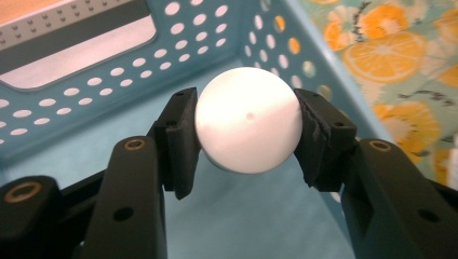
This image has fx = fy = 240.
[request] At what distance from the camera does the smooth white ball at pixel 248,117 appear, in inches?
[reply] 3 inches or so.
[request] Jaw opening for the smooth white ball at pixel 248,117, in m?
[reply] The smooth white ball at pixel 248,117: about 0.04 metres.
